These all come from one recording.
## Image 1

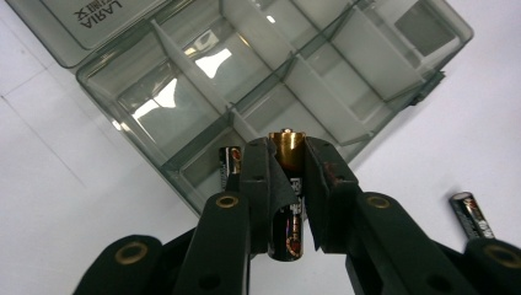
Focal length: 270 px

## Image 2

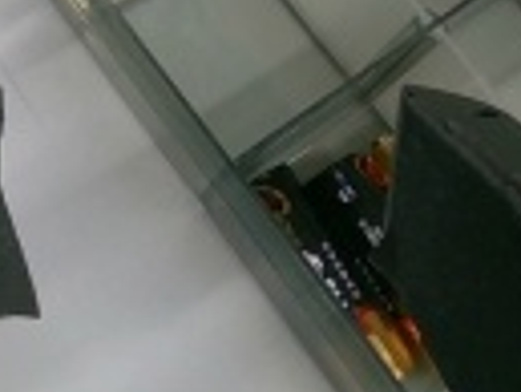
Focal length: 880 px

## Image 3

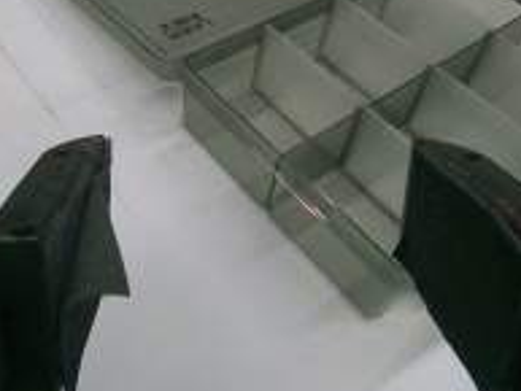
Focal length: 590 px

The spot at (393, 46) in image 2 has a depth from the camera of 174 mm.
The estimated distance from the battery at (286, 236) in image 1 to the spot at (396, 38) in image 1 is 188 mm.
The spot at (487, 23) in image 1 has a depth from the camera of 219 mm.
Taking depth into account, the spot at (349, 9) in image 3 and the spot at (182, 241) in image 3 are 146 mm apart.
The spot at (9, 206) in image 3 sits 76 mm from the camera.
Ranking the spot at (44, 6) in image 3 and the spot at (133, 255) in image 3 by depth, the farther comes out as the spot at (44, 6) in image 3.
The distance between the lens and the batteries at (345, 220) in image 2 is 189 mm.
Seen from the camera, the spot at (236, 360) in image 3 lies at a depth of 219 mm.
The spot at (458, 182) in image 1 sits 199 mm from the camera.
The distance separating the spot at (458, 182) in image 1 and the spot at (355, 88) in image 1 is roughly 106 mm.
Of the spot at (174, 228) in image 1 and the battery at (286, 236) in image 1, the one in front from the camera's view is the battery at (286, 236) in image 1.
